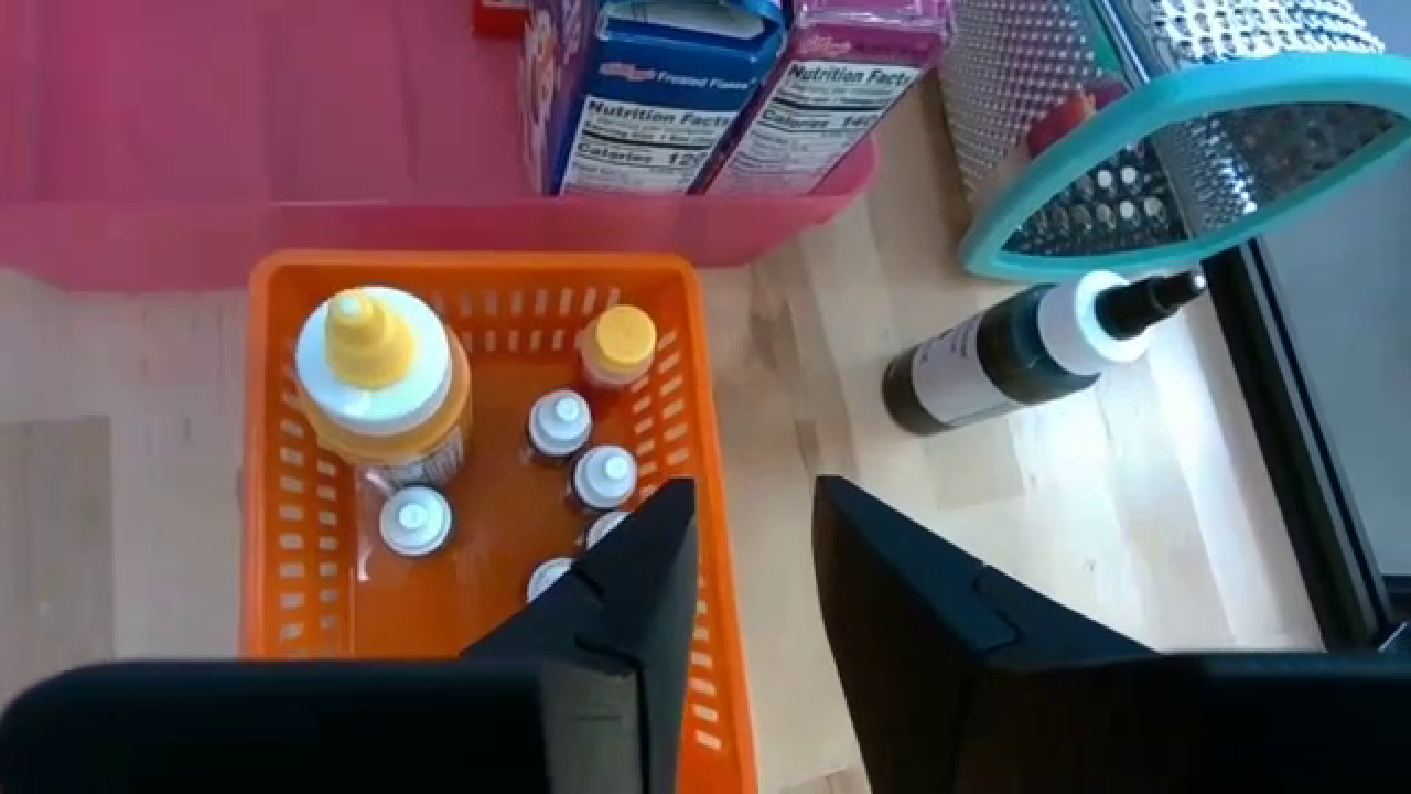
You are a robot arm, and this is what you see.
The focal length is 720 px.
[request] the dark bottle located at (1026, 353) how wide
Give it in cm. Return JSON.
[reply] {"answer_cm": 3.3}
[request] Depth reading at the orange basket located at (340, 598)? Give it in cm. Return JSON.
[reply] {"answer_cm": 20.0}
